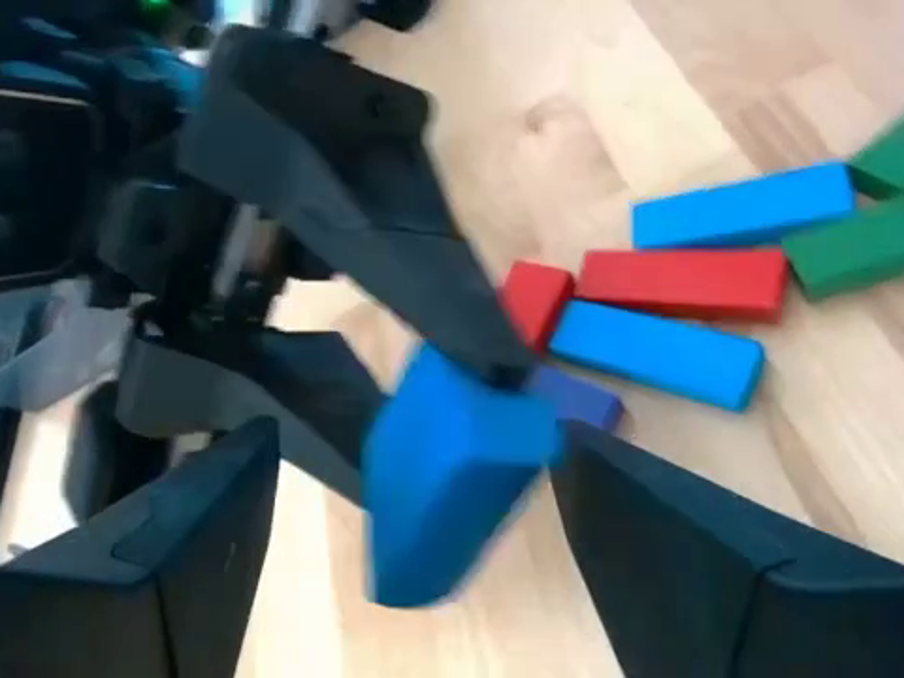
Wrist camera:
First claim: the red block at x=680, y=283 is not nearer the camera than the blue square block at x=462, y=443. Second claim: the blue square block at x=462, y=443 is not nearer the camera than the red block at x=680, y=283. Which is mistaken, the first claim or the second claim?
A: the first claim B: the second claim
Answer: B: the second claim
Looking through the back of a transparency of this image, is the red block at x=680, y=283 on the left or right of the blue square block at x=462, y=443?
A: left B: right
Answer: A: left
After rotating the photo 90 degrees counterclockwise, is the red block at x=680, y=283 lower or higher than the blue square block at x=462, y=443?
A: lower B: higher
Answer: B: higher
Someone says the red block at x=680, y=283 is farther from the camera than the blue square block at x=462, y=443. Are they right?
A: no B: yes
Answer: B: yes
